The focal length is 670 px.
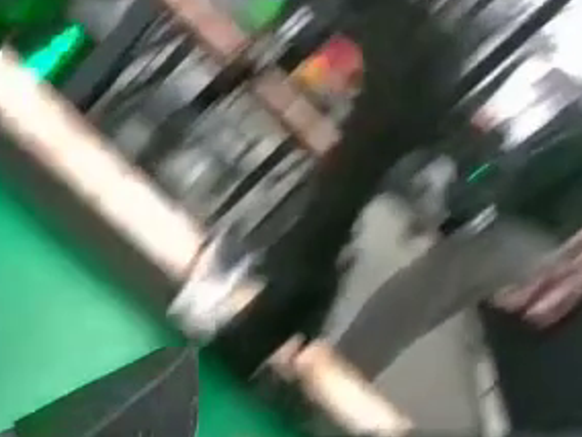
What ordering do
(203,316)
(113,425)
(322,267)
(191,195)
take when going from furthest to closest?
1. (191,195)
2. (203,316)
3. (322,267)
4. (113,425)

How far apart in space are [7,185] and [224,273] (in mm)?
248

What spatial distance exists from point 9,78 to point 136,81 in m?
2.08

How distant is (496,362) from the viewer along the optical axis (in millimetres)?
3973

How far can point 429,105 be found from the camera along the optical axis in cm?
47.5

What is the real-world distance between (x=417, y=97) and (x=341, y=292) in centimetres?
22.9

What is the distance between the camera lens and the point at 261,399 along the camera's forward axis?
2.264 ft

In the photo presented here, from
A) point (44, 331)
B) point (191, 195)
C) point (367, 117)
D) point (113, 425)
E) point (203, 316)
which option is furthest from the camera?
point (191, 195)

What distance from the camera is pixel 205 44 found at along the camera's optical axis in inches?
62.91

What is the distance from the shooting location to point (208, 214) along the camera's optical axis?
2886mm

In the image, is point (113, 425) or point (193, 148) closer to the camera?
point (113, 425)

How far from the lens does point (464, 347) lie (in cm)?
424.0

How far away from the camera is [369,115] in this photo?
19.40 inches

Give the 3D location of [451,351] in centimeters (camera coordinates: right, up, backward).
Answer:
(100.7, -83.1, -401.8)

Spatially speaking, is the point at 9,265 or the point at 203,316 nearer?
the point at 9,265

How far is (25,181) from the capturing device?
2.122 feet

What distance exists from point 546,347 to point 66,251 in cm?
358.4

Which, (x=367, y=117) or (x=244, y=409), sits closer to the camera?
(x=367, y=117)

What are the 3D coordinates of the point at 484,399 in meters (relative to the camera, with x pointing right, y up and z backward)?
(1.130, -1.051, -3.711)

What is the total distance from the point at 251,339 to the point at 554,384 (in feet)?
10.45

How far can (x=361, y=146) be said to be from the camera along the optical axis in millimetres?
512

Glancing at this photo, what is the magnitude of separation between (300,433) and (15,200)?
0.36 meters

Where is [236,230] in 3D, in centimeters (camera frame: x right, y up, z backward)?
(-6.7, -1.7, -87.0)
